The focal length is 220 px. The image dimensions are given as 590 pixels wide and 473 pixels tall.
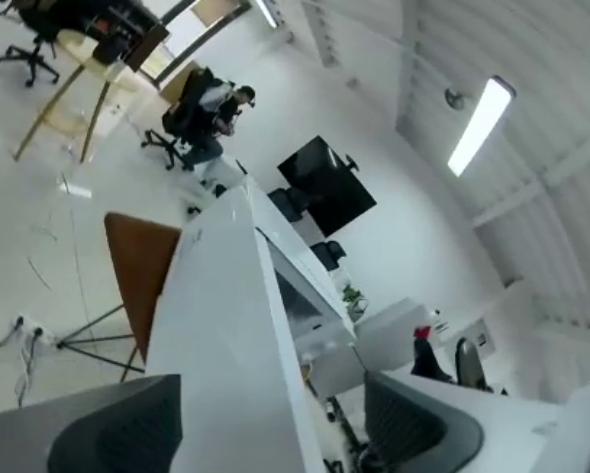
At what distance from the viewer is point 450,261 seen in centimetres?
265.5

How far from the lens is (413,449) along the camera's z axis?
0.139ft

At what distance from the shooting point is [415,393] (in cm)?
5.0

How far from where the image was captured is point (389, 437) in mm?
53

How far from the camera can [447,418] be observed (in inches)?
1.45
